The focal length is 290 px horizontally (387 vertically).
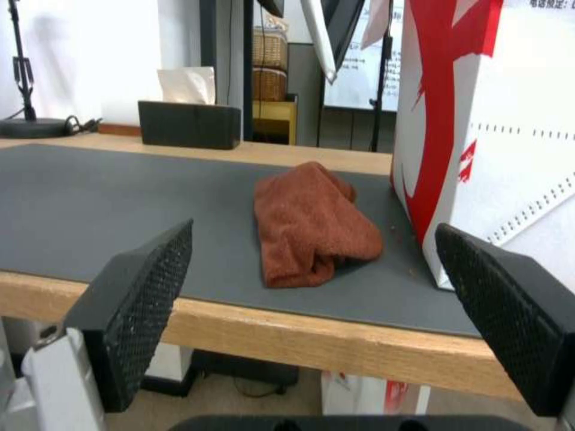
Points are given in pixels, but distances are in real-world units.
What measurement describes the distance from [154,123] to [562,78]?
726mm

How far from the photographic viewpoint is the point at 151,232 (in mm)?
302

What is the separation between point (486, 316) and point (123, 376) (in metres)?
0.107

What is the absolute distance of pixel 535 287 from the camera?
3.11 inches

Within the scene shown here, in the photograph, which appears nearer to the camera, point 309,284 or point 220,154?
point 309,284

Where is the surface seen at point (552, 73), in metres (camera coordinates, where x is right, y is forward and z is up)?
(0.175, 0.190, 0.069)

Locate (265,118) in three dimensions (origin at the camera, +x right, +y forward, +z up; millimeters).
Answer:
(-172, 2278, 564)

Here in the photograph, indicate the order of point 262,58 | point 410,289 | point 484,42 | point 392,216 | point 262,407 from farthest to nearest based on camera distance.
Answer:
point 262,58 → point 262,407 → point 392,216 → point 410,289 → point 484,42

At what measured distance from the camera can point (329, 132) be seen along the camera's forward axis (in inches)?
101.17

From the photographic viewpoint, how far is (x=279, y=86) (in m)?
2.258

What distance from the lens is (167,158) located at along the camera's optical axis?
59.5cm

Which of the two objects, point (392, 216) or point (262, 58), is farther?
point (262, 58)

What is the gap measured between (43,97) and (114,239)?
893 millimetres

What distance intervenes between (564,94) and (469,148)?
60mm

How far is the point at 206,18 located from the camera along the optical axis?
0.950 meters

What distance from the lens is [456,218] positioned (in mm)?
219

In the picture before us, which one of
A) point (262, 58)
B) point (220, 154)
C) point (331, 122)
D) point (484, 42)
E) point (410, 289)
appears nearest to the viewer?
point (484, 42)

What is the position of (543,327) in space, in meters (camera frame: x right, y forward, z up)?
(0.063, 0.071, -0.021)

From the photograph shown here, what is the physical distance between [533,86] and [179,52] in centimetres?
95.7

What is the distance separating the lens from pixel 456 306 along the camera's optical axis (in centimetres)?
21.6

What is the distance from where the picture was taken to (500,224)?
21.3 cm

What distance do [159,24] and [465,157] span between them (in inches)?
33.98

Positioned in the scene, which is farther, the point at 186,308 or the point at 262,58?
the point at 262,58
